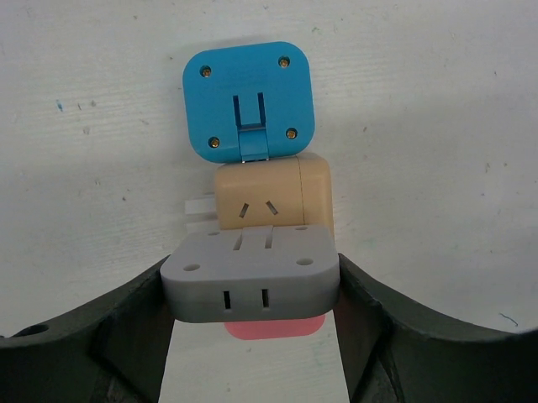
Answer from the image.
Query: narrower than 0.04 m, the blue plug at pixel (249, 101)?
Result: no
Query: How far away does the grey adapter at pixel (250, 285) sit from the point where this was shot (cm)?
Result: 10.5 cm
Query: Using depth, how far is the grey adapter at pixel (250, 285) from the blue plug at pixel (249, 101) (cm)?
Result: 9.6 cm
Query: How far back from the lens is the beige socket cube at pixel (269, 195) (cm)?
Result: 15.8 cm
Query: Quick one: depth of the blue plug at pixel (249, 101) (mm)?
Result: 163 mm
